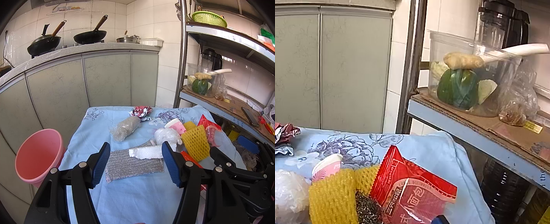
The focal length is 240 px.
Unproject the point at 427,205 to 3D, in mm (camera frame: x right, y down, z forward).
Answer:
(17, 90, 221)

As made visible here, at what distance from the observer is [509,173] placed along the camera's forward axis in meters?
0.661

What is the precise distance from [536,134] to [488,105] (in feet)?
0.423

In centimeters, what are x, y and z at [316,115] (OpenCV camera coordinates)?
(-39.4, 0.8, 93.3)

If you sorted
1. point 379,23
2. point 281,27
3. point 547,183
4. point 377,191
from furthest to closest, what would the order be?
point 379,23 → point 281,27 → point 547,183 → point 377,191

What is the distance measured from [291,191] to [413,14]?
462mm

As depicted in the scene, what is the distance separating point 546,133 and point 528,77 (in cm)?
14.3

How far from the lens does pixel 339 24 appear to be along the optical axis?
87.7 cm

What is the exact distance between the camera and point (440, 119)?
1.723 ft

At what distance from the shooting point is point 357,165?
33.5 cm

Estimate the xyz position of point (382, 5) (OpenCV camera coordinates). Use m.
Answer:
(-0.106, -0.487, 0.997)

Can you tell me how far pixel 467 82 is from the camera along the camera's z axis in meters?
0.504

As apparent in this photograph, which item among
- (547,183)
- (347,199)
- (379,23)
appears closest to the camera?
(347,199)

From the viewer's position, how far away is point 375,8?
0.986 m

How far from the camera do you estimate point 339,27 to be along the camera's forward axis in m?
0.885

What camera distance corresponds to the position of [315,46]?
2.724 feet

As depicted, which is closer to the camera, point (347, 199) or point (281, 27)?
point (347, 199)

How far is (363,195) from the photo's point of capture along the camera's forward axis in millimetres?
212

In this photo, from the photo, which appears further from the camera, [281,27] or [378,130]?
[378,130]

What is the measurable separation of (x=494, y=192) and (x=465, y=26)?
0.595m

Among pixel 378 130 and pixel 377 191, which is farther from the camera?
pixel 378 130

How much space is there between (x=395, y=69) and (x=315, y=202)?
1.007m

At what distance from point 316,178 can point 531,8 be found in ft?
2.610
